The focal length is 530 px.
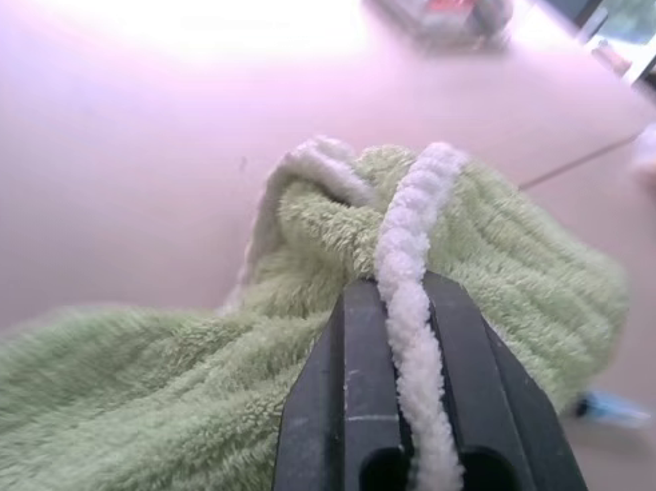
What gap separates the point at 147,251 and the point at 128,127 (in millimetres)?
84

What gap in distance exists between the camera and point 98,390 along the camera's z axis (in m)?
0.111

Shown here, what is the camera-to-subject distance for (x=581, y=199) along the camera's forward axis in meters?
0.364

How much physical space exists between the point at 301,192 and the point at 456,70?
34.9 cm

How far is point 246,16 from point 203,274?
0.245 meters

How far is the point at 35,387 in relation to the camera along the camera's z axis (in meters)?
0.110

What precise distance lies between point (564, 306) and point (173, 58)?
10.21 inches

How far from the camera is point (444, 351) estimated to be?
68 millimetres

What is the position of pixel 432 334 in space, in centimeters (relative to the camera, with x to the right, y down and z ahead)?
(1.4, 1.2, 7.2)

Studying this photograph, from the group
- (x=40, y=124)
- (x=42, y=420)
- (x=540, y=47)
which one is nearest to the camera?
(x=42, y=420)

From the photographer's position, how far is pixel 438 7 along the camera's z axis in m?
0.438

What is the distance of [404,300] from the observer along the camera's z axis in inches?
3.06

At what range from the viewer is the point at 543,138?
16.16 inches

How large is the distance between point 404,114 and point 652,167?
0.793 ft

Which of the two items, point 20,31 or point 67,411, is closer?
point 67,411

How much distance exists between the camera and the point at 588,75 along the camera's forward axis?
0.563 metres

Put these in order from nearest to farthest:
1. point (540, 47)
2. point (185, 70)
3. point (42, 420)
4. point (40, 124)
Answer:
1. point (42, 420)
2. point (40, 124)
3. point (185, 70)
4. point (540, 47)

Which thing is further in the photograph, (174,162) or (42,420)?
(174,162)

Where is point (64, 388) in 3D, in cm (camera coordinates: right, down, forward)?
(-5.4, 3.0, 11.0)

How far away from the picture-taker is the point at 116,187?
221 millimetres

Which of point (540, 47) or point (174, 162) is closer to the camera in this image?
point (174, 162)

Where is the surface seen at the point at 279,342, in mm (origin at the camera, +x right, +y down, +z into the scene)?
(-10, 20, 111)

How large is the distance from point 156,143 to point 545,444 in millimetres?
227
